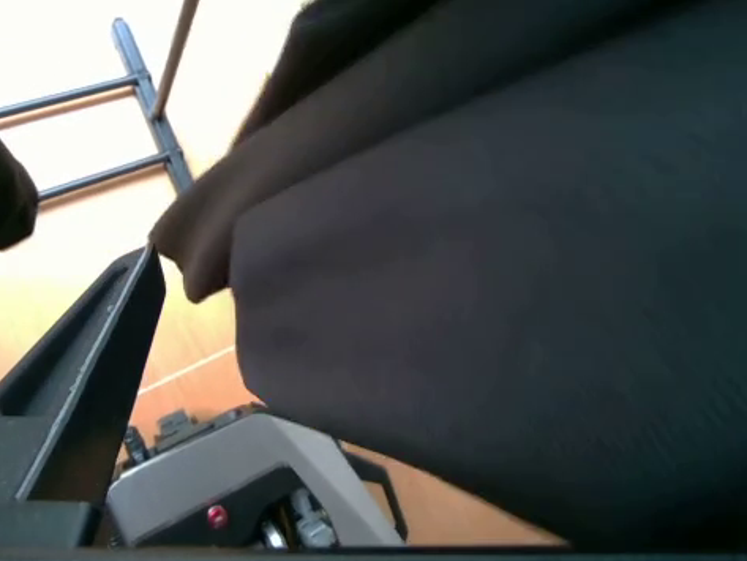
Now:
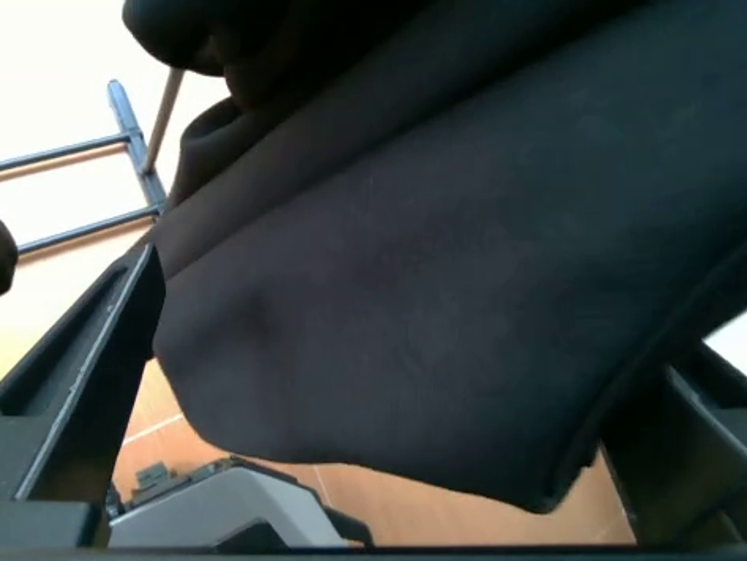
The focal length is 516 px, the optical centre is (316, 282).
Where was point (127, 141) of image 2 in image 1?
[135, 84]
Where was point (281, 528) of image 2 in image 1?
[302, 471]
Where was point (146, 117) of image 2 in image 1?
[154, 59]
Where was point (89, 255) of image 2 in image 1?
[104, 203]
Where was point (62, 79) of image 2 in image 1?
[65, 19]
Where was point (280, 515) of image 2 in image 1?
[301, 459]
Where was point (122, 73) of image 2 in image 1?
[127, 11]
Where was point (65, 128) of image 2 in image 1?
[71, 71]
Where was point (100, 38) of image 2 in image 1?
out of view
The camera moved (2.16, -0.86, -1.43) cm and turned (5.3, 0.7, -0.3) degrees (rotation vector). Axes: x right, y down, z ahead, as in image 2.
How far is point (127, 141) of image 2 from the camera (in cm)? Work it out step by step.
Match in image 1: (135, 84)
Lens distortion: small
Corrected for the turn = (135, 84) rotated by (-5.3, -0.7, 0.3) degrees = (134, 135)
Shift in x = 134 − 127 = 7 px, too small to triangulate
Depth by eye ≈ 105.5 cm
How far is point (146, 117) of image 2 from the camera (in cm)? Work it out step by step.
Match in image 1: (154, 59)
Lens distortion: small
Corrected for the turn = (154, 59) rotated by (-5.3, -0.7, 0.3) degrees = (154, 112)
Shift in x = 154 − 146 = 8 px, too small to triangulate
Depth by eye ≈ 110.1 cm
